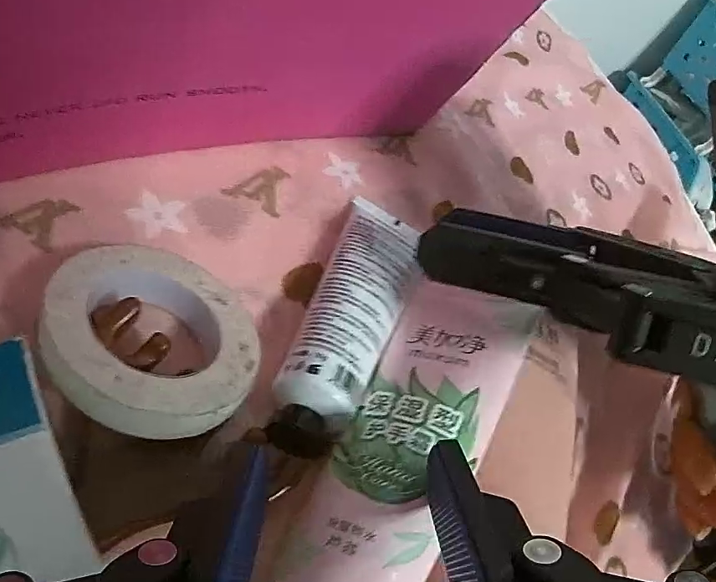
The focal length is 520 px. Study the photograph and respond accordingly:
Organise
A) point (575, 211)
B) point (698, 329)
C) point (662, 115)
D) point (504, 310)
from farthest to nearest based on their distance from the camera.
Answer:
1. point (662, 115)
2. point (575, 211)
3. point (504, 310)
4. point (698, 329)

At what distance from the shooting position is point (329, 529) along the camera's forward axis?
0.109 m

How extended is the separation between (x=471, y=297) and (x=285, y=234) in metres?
0.065

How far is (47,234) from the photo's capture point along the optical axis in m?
0.135

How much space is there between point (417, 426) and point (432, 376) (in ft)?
0.052

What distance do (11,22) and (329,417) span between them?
0.414ft

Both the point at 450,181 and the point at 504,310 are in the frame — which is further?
the point at 450,181

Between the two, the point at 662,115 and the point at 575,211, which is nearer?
the point at 575,211

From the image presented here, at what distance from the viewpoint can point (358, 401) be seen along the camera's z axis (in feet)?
0.434

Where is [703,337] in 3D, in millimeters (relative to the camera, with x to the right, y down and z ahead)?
(90, 11, 113)

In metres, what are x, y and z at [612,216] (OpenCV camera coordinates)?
(0.156, -0.047, 0.287)

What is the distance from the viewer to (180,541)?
0.077 meters

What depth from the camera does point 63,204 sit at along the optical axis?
0.141 meters

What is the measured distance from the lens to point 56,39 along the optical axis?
9.9 cm

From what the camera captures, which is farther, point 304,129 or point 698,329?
point 304,129

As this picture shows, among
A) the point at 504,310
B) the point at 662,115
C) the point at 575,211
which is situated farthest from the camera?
the point at 662,115

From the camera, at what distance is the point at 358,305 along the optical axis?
14.6cm

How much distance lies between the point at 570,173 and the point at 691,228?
0.436 feet

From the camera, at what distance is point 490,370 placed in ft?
0.463

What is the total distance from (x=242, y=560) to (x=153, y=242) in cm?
10.3

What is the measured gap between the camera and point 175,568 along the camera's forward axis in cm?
6.8

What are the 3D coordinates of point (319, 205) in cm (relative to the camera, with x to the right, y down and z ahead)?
(-1.4, -3.1, 18.6)

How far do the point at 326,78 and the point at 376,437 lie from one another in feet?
0.384
